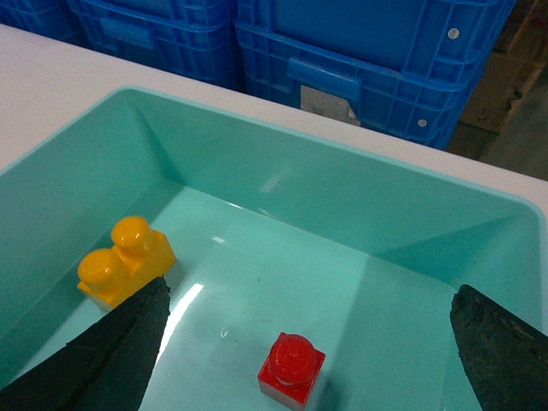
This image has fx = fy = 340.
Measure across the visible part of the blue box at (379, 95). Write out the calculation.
Actual size ~ 29.9 cm
Edges: (244, 58), (452, 116)
Apparent size = sqrt((452 - 244)**2 + (116 - 58)**2) = 216 px
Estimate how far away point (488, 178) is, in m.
0.356
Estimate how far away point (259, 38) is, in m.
0.469
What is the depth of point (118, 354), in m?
0.073
